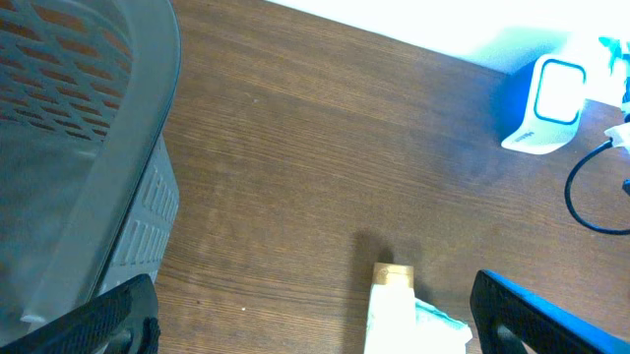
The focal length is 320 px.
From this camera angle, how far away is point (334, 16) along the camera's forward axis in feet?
1.626

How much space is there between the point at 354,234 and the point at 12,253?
36.8 cm

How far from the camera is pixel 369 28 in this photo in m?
0.504

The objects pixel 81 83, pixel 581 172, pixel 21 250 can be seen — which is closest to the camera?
pixel 81 83

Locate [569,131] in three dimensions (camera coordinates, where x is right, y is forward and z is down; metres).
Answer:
(0.362, 0.454, -0.067)

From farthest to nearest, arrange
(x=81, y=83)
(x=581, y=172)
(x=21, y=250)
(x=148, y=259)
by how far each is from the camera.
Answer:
(x=581, y=172) > (x=21, y=250) > (x=148, y=259) > (x=81, y=83)

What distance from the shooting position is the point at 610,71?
477 millimetres

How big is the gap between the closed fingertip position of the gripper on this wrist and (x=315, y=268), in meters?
0.313

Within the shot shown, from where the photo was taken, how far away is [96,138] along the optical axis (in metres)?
0.347

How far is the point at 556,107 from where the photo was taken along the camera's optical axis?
453 mm

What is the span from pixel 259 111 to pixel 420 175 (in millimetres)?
246

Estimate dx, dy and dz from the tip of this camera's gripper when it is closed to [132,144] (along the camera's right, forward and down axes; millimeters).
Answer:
(-69, 25, -47)

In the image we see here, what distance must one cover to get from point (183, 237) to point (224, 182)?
8.1cm

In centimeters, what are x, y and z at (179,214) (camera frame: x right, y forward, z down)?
(-16.4, 38.1, 4.4)

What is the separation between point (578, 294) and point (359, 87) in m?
0.444

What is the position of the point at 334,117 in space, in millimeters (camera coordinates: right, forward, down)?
(25, 458, -87)

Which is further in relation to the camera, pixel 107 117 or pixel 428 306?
pixel 428 306

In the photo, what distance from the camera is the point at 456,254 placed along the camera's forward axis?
0.441 meters

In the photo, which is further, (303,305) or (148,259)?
(303,305)

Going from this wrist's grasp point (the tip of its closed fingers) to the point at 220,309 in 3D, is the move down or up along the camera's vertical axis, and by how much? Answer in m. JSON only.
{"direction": "down", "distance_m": 0.117}

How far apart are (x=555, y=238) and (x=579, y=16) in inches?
12.24

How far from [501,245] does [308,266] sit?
28.4cm

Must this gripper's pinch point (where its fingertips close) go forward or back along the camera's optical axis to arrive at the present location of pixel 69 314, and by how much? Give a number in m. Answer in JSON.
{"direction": "back", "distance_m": 0.025}

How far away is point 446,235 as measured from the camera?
44.5 cm

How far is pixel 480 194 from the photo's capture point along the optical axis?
474 mm

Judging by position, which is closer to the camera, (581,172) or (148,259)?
(148,259)

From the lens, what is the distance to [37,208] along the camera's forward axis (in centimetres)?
33.1
